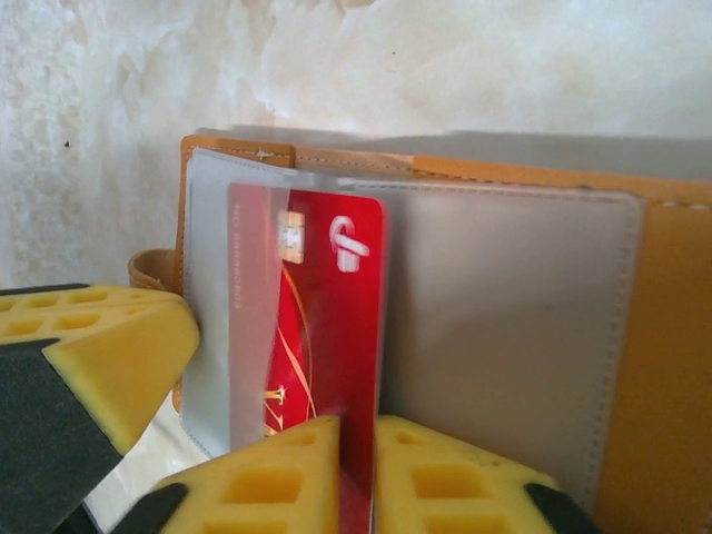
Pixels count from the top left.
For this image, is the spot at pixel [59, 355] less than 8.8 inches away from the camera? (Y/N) Y
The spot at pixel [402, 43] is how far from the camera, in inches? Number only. 3.6
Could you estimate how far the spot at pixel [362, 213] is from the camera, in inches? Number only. 3.2
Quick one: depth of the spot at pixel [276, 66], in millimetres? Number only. 120
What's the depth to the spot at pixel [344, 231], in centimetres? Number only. 8.4
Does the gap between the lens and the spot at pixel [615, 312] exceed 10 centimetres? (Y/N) N
